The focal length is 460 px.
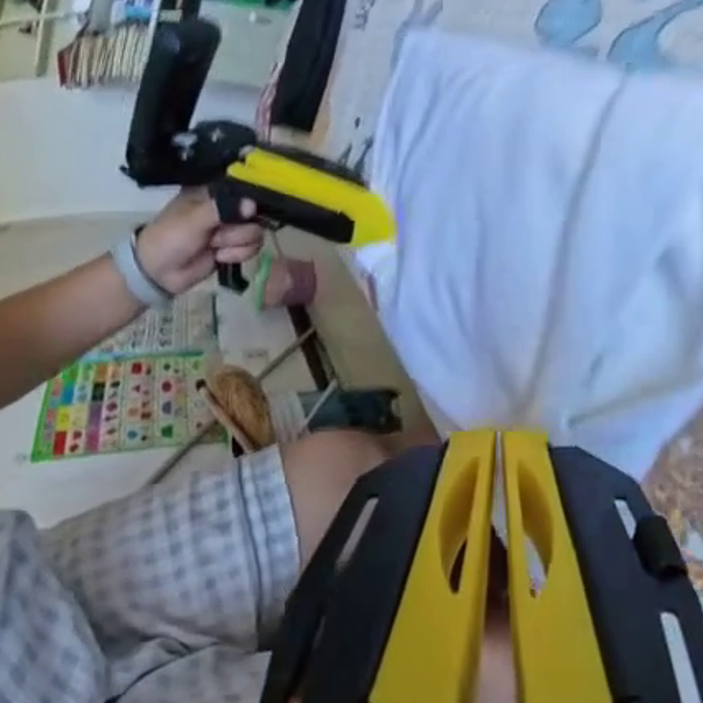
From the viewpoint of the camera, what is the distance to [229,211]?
0.295 m

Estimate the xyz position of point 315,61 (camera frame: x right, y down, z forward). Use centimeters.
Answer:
(-7.0, -38.1, 57.5)

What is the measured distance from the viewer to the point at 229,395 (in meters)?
1.310

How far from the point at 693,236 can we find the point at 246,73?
9.058 feet

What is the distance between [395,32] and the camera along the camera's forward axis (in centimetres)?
39.2

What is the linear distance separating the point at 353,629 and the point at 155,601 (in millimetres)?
369

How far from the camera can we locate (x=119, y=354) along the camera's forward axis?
1.955 metres

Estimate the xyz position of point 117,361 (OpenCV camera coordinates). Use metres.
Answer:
(-1.001, 0.007, 1.923)

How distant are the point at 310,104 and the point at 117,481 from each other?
53.37 inches

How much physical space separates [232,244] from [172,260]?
0.157 ft

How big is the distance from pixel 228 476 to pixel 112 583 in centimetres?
14.1

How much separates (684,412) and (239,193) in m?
0.270

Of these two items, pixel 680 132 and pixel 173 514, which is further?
pixel 173 514

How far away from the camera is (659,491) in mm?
151

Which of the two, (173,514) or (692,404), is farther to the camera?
(173,514)

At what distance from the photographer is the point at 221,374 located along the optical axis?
1.349 meters

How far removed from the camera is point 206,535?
0.376 meters

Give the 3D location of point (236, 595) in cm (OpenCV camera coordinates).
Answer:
(-10.9, 19.8, 36.3)

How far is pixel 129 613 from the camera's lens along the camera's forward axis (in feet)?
1.127

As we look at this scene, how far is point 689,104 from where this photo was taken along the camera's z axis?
0.136m
